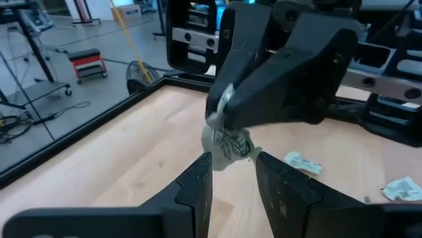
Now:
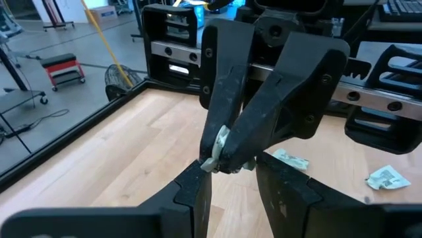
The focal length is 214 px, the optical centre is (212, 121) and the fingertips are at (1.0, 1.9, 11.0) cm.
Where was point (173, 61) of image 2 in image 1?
[191, 49]
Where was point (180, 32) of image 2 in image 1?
[200, 21]
